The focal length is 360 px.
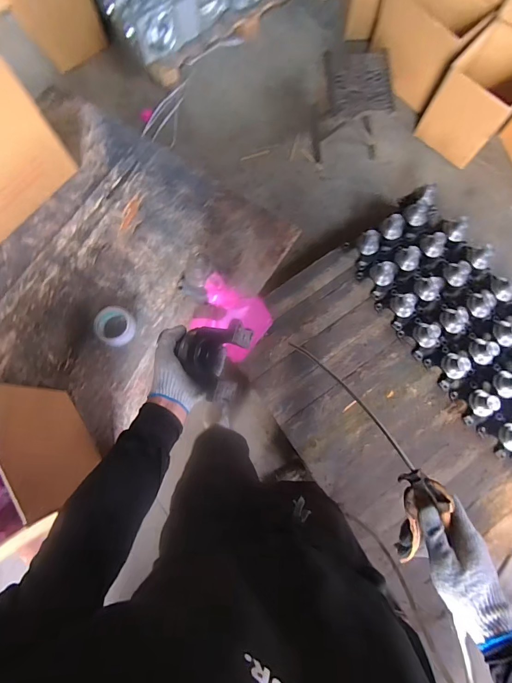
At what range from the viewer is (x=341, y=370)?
1.298 metres

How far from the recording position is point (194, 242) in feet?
3.319

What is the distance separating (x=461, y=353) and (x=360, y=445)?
1.584 feet

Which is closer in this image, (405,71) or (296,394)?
(296,394)

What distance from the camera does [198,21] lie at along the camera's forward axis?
5.183 feet

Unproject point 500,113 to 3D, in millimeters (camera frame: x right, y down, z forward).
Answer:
(928, -865, 1348)

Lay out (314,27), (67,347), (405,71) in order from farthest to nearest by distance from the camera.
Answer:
(314,27)
(405,71)
(67,347)

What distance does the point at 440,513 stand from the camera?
41.6 cm

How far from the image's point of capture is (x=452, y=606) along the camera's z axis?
0.382 m

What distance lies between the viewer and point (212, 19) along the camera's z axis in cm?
161.3

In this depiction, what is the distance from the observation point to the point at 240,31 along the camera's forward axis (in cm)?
168.9

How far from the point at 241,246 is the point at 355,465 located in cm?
83.2

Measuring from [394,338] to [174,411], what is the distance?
1.018 metres

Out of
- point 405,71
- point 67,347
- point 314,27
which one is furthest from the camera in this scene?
point 314,27

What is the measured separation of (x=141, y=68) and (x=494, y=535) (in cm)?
238.4

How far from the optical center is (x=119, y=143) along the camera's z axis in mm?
1078

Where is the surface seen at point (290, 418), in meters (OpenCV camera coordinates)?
(0.126, 0.277, 1.285)

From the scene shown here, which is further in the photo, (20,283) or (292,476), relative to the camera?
(292,476)

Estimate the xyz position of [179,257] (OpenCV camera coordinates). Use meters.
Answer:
(-0.217, -0.236, 1.004)

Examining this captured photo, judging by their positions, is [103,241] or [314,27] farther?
[314,27]

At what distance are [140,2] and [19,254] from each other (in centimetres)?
128.9

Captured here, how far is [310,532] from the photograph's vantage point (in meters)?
0.507

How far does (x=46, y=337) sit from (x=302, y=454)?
0.895 meters
